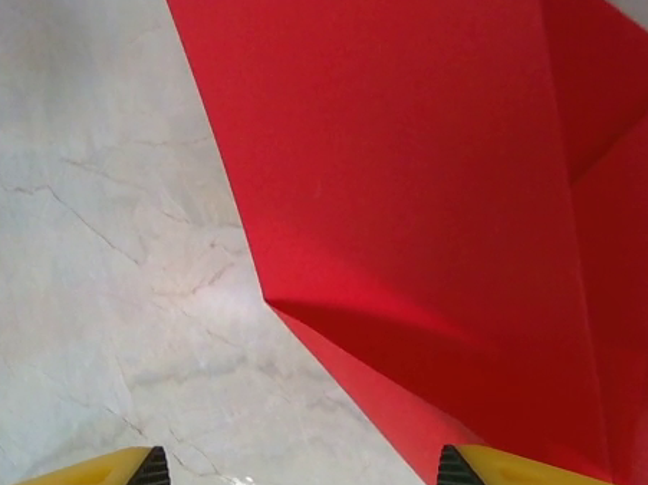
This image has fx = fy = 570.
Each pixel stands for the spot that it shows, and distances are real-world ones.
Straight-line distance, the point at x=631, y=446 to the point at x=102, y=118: 17.8 cm.
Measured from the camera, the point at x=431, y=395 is 12.1 cm away.
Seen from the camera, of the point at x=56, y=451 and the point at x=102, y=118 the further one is the point at x=56, y=451.
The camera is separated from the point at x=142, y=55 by 17.6 cm.
